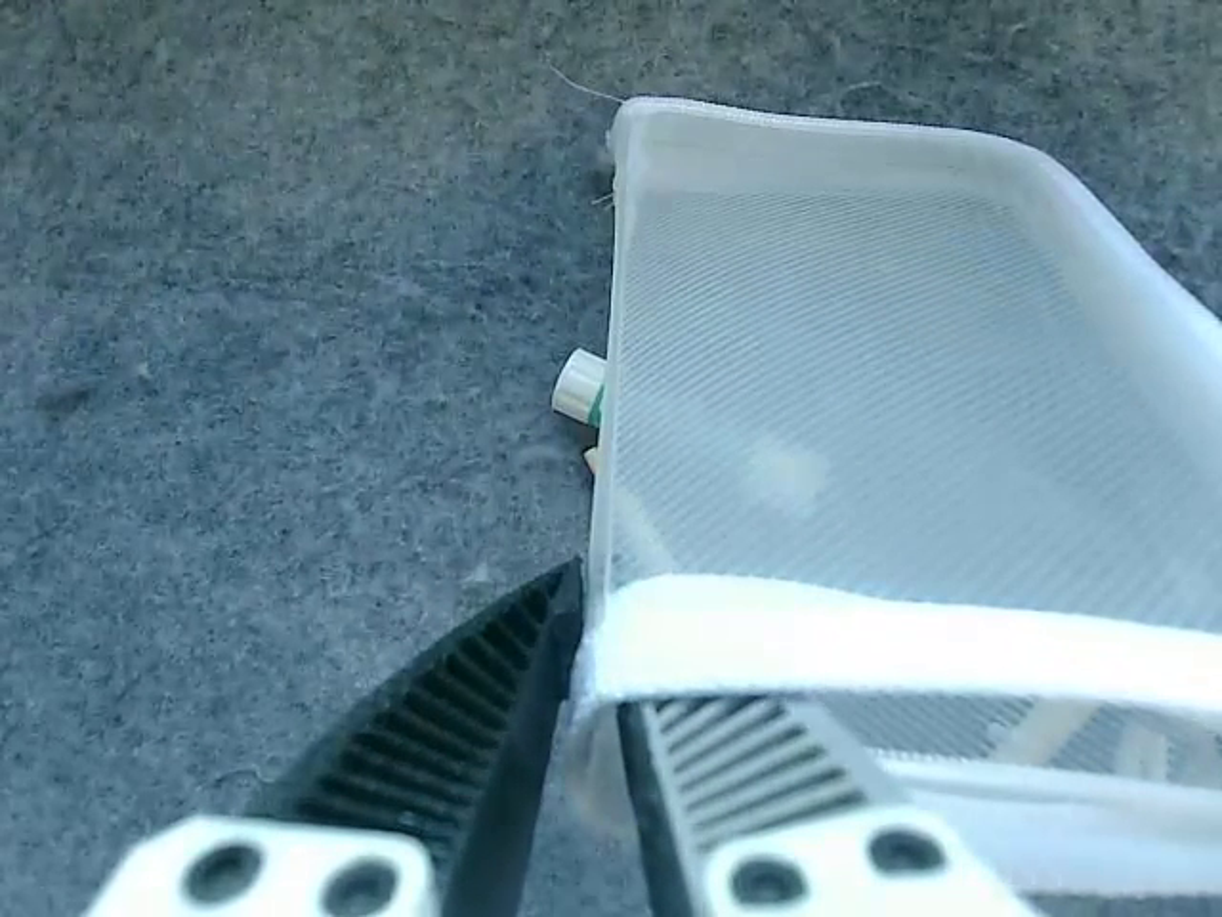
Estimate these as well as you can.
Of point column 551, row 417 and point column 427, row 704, point column 551, row 417 is lower.
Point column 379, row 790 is 17.8 centimetres above the floor.
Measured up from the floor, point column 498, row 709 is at 16.2 centimetres.
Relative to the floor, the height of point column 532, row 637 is 14.7 centimetres.
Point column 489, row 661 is 15.5 centimetres above the floor.
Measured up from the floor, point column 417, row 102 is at 0.0 centimetres.
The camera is 26.5 centimetres above the floor.
